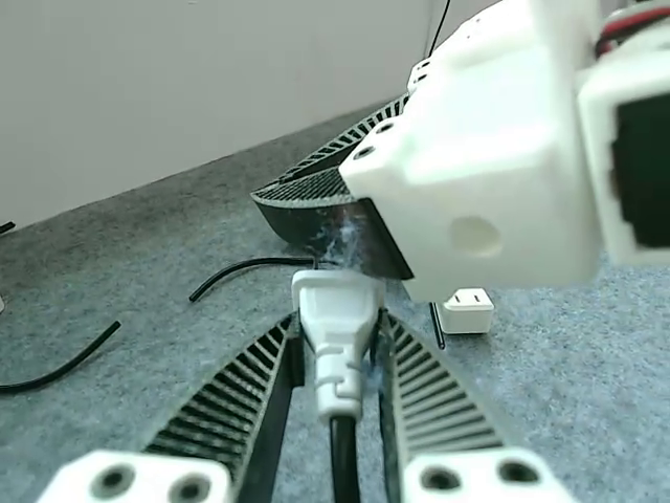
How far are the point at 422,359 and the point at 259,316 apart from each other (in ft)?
0.718

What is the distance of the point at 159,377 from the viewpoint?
10.63 inches

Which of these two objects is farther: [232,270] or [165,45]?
[165,45]

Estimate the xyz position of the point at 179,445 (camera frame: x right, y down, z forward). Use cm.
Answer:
(-2.7, 3.3, 8.2)

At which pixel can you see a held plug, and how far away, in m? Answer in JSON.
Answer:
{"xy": [336, 342], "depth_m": 0.119}

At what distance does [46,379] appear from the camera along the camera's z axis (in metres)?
0.270

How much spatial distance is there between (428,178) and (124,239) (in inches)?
14.35

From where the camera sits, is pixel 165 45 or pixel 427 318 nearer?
pixel 427 318

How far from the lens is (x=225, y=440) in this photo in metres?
0.085

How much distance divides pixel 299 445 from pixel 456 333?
11.9cm

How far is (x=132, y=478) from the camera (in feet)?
0.236

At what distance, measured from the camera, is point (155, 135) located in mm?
466

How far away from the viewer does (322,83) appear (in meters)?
0.562

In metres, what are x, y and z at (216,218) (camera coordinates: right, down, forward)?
(-0.108, -0.031, 0.428)

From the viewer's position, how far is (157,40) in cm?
42.5

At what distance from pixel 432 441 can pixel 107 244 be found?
1.249 ft

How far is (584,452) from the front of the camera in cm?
22.3

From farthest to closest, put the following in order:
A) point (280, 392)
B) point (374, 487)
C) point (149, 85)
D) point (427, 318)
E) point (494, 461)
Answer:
point (149, 85), point (427, 318), point (374, 487), point (280, 392), point (494, 461)
